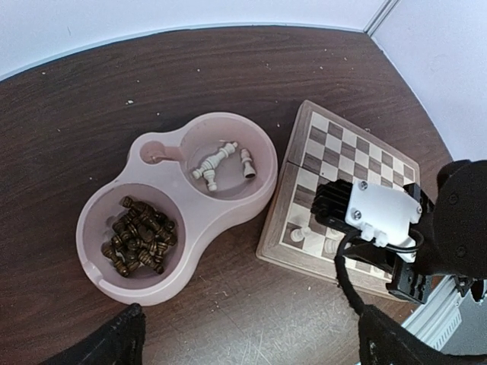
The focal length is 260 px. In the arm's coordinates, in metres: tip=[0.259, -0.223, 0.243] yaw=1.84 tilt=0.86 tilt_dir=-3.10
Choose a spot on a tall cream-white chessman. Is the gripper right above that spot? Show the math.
Tall cream-white chessman: pixel (211, 161)
Going straight down, the gripper lands at: (205, 302)
Error right in the image: about -0.005 m (as if seen from straight overhead; perspective puts the point's pixel right of the landing spot)
Error up in the image: about 0.185 m
Image right, in the arm's axes = (cos(yaw), sin(yaw)) = (cos(1.84), sin(1.84)) = (-0.266, 0.964)
Image up, in the arm's axes = (-sin(yaw), cos(yaw)) = (-0.964, -0.266)
Move = error right * image right + error up * image up = -0.005 * (-0.266, 0.964) + 0.185 * (-0.964, -0.266) = (-0.177, -0.054) m
Goal = tip + move = (0.259, -0.223) + (-0.177, -0.054) = (0.082, -0.277) m
Distance to move = sqrt((-0.177)^2 + (-0.054)^2) = 0.185 m
Lined up (within 0.02 m)? 0.185 >= 0.02, so no
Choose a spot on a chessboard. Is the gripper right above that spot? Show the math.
Chessboard: pixel (329, 148)
Going straight down, the gripper lands at: (205, 302)
Error right in the image: about 0.183 m
Error up in the image: about 0.238 m
Image right, in the arm's axes = (cos(yaw), sin(yaw)) = (cos(1.84), sin(1.84)) = (-0.266, 0.964)
Image up, in the arm's axes = (-sin(yaw), cos(yaw)) = (-0.964, -0.266)
Move = error right * image right + error up * image up = 0.183 * (-0.266, 0.964) + 0.238 * (-0.964, -0.266) = (-0.278, 0.113) m
Goal = tip + move = (0.259, -0.223) + (-0.278, 0.113) = (-0.019, -0.110) m
Distance to move = sqrt((-0.278)^2 + 0.113^2) = 0.300 m
Lined up (within 0.02 m)? 0.300 >= 0.02, so no
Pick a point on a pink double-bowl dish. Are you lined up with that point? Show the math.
Pink double-bowl dish: pixel (156, 178)
Going straight down, the gripper lands at: (205, 302)
Error right in the image: about -0.072 m
Error up in the image: about 0.138 m
Image right, in the arm's axes = (cos(yaw), sin(yaw)) = (cos(1.84), sin(1.84)) = (-0.266, 0.964)
Image up, in the arm's axes = (-sin(yaw), cos(yaw)) = (-0.964, -0.266)
Move = error right * image right + error up * image up = -0.072 * (-0.266, 0.964) + 0.138 * (-0.964, -0.266) = (-0.114, -0.106) m
Goal = tip + move = (0.259, -0.223) + (-0.114, -0.106) = (0.145, -0.329) m
Distance to move = sqrt((-0.114)^2 + (-0.106)^2) = 0.156 m
Lined up (within 0.02 m)? 0.156 >= 0.02, so no
